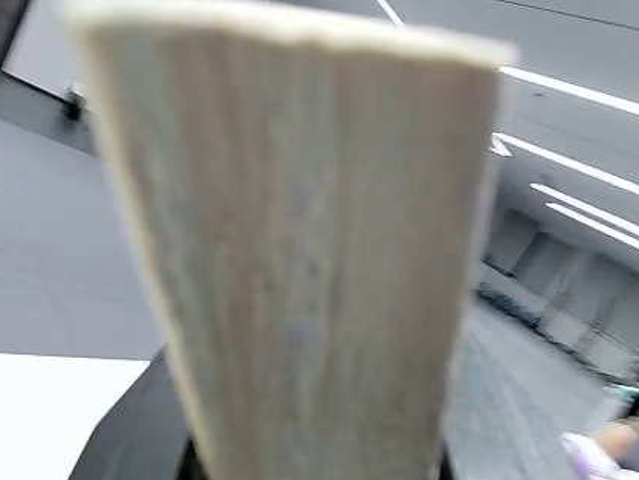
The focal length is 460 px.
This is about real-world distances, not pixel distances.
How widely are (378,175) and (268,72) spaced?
0.015 m

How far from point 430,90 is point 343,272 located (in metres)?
0.022

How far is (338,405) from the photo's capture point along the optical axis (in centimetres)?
5.8

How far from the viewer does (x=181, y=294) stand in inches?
2.19

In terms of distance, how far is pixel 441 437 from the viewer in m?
0.058

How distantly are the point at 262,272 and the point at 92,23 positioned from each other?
1.15 inches

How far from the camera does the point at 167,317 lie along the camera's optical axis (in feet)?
0.188

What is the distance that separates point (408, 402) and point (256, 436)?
2.0cm

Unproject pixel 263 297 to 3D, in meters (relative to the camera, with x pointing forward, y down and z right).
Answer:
(0.055, 0.007, -0.007)

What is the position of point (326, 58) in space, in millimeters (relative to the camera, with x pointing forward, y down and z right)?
(48, -18, 1)

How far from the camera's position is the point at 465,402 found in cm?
6.3

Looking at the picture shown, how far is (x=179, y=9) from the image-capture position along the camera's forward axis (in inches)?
1.87

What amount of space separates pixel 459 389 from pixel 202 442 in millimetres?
36

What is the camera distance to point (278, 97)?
0.049 meters

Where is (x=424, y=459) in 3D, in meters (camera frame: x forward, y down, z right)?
(0.058, 0.029, 0.014)

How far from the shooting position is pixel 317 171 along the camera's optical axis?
0.051m

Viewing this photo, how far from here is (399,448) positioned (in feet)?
0.189
